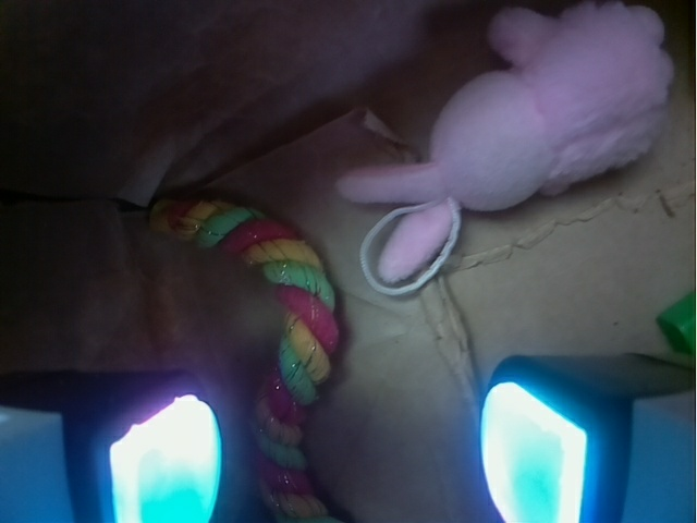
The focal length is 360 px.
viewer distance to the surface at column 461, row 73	11.8 centimeters
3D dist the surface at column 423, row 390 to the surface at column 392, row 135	8.5 centimeters
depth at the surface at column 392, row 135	11.3 centimeters
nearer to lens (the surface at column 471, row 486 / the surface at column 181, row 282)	the surface at column 471, row 486
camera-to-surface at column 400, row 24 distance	11.0 centimeters
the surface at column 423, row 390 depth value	12.3 centimeters
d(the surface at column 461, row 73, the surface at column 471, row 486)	13.9 centimeters
